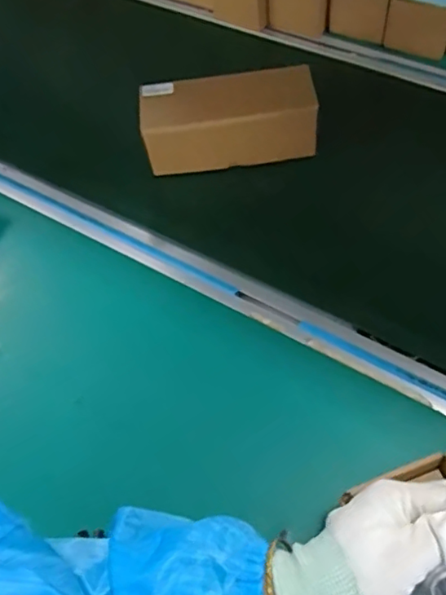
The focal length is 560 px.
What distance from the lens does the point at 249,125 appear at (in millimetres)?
706

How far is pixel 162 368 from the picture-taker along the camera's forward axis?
2.003ft

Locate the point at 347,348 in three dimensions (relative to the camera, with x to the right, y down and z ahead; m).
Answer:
(0.133, 0.054, 0.593)

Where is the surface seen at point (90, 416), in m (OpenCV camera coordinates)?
(-0.141, 0.127, 0.599)

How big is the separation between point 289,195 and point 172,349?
10.59 inches

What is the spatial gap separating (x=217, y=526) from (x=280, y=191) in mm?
507

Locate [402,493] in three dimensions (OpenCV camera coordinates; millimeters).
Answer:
(98, 107, 302)

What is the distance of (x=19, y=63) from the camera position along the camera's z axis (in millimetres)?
1320

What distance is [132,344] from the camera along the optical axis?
630 millimetres

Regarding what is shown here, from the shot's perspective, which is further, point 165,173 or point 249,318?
point 165,173

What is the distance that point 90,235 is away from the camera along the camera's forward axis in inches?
27.81

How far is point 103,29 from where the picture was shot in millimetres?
1207

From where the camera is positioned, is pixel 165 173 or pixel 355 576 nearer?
pixel 355 576

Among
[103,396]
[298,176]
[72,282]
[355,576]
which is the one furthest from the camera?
[298,176]

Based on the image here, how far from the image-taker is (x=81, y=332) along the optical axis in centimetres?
64.8

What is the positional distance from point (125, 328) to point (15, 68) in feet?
3.19

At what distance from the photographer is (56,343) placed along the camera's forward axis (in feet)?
2.12

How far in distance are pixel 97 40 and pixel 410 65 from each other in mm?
716

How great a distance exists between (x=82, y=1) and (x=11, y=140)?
461 millimetres

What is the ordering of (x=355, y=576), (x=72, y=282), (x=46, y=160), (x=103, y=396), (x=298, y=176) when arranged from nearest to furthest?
(x=355, y=576), (x=103, y=396), (x=72, y=282), (x=298, y=176), (x=46, y=160)

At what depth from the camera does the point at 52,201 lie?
73.7cm

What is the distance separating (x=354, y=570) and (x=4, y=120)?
1.43m

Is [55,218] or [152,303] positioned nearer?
[152,303]
